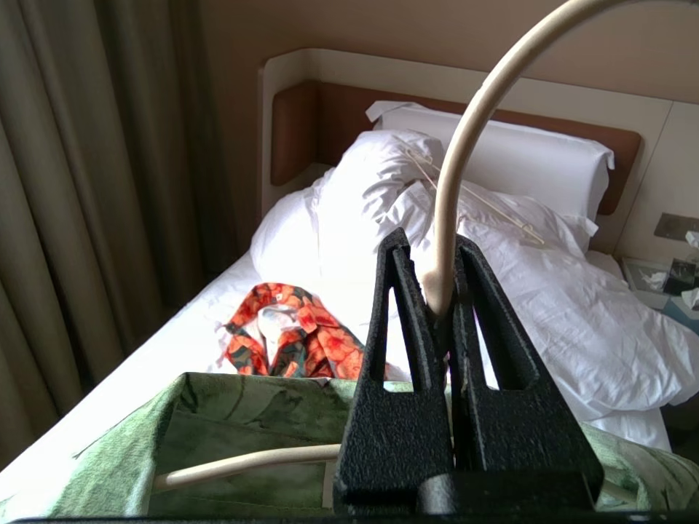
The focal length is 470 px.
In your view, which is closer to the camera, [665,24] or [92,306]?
[665,24]

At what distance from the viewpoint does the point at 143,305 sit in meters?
1.910

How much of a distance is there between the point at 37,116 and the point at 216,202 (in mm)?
774

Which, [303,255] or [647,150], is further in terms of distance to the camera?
[647,150]

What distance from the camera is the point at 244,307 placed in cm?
118.7

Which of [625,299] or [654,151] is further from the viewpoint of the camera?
[654,151]

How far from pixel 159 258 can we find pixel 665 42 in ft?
6.458

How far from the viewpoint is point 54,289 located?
1.642 m

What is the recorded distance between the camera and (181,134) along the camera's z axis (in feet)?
6.346

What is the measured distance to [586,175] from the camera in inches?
51.87

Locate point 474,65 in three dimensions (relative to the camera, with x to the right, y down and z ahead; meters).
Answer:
(0.411, -0.650, 1.510)

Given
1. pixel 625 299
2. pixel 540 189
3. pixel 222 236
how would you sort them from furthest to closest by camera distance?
1. pixel 222 236
2. pixel 540 189
3. pixel 625 299

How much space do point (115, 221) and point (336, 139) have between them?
2.795 feet

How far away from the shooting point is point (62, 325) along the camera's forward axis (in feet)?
5.381

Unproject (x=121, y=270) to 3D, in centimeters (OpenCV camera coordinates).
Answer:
(-84.0, 3.1, 181.8)

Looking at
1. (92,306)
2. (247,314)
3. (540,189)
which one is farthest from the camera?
(92,306)

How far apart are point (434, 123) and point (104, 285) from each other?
4.193ft

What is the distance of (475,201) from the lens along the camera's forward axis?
114.3 cm

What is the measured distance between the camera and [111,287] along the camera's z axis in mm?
1754

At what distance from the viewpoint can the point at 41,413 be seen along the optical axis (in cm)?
161.8

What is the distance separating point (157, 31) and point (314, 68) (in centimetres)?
64.0

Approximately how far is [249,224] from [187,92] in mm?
605

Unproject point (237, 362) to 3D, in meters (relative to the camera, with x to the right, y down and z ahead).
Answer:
(-0.247, 0.224, 1.067)
